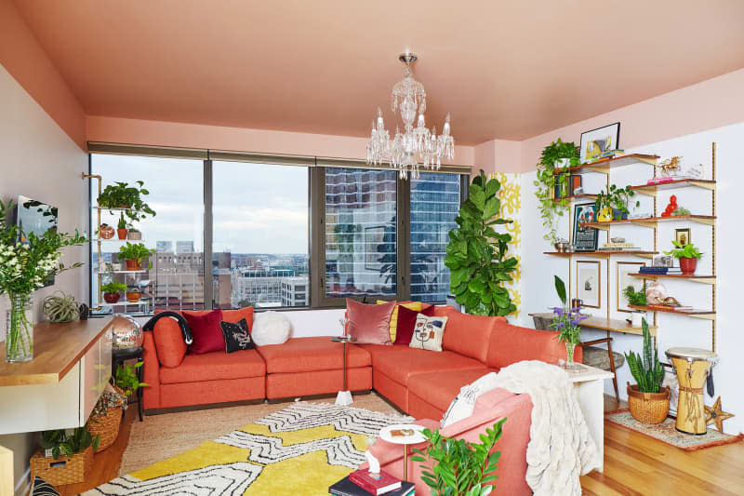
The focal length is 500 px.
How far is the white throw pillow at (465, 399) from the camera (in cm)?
241.6
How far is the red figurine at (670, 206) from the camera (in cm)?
418.0
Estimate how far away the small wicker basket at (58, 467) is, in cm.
294.3
